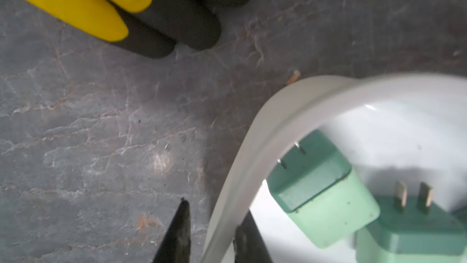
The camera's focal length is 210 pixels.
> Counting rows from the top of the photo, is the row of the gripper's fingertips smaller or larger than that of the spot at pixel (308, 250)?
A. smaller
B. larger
A.
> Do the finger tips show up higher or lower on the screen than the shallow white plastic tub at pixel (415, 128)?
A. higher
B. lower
B.
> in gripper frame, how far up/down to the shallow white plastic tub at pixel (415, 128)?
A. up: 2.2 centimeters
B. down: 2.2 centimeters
A.
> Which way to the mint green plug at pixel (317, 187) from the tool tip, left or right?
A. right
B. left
A.
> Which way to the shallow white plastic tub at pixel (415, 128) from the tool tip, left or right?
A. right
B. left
A.
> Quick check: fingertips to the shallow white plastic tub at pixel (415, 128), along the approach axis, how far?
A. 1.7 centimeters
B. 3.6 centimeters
B.
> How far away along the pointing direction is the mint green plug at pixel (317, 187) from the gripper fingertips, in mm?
11 millimeters
